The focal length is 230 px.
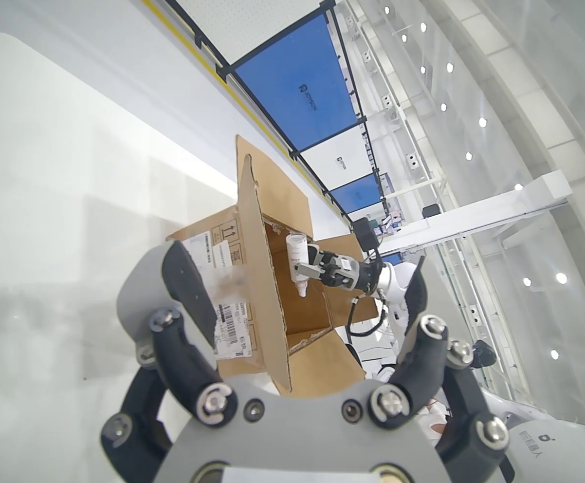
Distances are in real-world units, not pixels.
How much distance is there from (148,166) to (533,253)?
7035mm

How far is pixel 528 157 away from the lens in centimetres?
397.5

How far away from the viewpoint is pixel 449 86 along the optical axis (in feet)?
17.497

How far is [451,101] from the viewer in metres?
5.459

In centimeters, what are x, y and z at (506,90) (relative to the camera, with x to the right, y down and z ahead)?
(405.2, -288.8, 394.8)

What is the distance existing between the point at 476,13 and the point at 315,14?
514.1 centimetres

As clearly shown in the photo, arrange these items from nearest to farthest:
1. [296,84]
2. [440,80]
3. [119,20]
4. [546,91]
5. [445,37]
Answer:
[119,20] → [296,84] → [546,91] → [445,37] → [440,80]

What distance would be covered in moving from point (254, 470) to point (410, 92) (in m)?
8.138

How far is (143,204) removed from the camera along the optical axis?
393mm

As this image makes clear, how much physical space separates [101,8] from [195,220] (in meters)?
1.672

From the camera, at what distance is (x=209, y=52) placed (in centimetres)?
211.5

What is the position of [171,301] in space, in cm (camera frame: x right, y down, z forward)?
(-4.3, 2.1, 8.3)

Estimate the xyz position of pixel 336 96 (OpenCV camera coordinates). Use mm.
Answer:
(491, -1653, 2615)

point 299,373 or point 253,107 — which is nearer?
point 299,373

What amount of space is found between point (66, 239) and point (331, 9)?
2539 mm

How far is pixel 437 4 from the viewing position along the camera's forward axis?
4.591m

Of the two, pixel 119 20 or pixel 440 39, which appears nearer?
pixel 119 20

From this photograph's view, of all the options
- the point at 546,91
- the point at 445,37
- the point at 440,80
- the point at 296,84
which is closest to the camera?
the point at 296,84

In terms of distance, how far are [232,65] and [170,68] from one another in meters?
0.771

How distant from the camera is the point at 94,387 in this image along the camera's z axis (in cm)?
25.7

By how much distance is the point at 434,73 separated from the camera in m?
5.584

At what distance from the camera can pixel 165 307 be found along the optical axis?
8.3 cm

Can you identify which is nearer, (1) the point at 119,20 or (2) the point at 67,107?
(2) the point at 67,107
